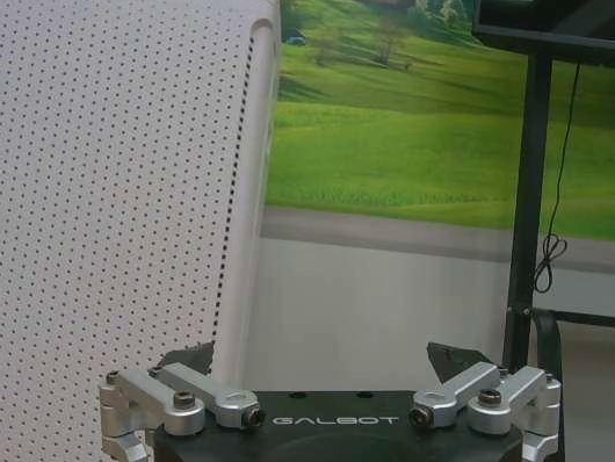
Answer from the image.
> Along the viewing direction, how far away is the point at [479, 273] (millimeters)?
1174 millimeters.
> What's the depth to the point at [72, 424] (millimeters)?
626 millimeters.
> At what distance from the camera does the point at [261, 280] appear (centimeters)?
116.2 centimeters.
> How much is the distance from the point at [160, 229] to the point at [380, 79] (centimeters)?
79.5 centimeters.
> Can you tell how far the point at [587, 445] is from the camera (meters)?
1.140 meters.
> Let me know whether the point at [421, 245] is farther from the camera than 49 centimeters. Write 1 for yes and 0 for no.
1
